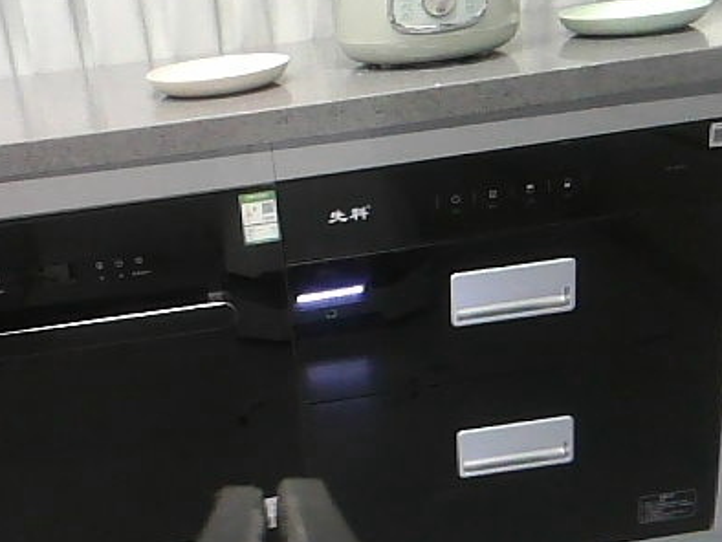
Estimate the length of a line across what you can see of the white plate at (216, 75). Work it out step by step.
Actual span ≈ 16.7 cm
Edge pixels: (155, 84), (284, 66)
Span in the image = √((284 − 155)² + (84 − 66)²) = 130 px
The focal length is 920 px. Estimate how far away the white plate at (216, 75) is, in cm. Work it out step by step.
Distance from the camera = focal length × actual span ÷ span in the image = 920 × 16.7 ÷ 130 = 118.2 cm
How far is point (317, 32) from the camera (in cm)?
165.6
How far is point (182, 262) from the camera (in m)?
1.137
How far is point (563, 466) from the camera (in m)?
1.311
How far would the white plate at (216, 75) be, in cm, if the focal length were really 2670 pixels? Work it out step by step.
Distance from the camera = focal length × actual span ÷ span in the image = 2670 × 16.7 ÷ 130 = 343.0 cm
